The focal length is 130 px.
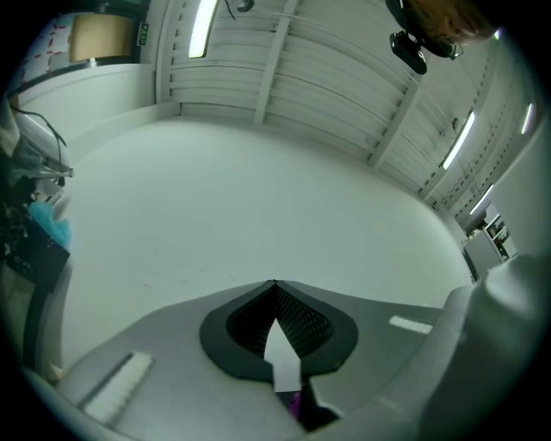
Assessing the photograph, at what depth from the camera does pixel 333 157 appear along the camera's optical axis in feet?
4.38

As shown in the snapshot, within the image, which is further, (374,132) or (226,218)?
(374,132)

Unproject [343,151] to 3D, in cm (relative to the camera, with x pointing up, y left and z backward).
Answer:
(109.4, -109.7, -182.4)

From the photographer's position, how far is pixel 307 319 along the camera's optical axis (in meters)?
0.06

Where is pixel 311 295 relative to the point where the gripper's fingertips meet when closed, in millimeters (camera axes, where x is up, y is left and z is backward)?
(1, -16, 30)

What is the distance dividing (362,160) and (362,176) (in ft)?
3.37

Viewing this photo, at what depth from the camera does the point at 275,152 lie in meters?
0.95

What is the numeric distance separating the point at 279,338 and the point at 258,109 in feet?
6.70

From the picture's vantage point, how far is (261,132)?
131.1 centimetres

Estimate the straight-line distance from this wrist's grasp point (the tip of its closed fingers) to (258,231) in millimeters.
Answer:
315

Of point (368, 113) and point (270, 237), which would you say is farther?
point (368, 113)

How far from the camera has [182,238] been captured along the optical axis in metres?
0.33

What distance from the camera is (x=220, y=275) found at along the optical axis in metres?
0.30

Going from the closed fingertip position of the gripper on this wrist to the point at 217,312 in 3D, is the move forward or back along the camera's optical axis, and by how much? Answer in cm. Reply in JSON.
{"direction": "back", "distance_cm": 5.5}

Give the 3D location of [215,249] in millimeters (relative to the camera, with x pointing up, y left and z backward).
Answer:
(-86, 168, -339)

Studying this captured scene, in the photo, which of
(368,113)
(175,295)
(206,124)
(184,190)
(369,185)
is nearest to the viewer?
(175,295)

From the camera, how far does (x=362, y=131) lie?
5.129ft

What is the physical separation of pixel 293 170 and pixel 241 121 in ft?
4.62

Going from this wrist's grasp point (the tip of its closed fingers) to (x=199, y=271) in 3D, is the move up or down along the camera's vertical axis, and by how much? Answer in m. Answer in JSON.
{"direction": "down", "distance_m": 0.080}

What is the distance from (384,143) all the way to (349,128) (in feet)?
2.12

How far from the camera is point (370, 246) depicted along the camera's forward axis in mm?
491

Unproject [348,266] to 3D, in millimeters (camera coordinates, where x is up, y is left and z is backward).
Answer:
(-165, -249, -400)

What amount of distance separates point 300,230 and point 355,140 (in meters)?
2.12

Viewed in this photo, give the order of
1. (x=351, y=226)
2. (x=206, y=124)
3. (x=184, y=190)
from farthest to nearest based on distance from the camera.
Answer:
(x=206, y=124)
(x=351, y=226)
(x=184, y=190)

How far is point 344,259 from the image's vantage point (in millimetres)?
417

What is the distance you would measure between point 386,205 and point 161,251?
1371 mm

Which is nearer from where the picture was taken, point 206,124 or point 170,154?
point 170,154
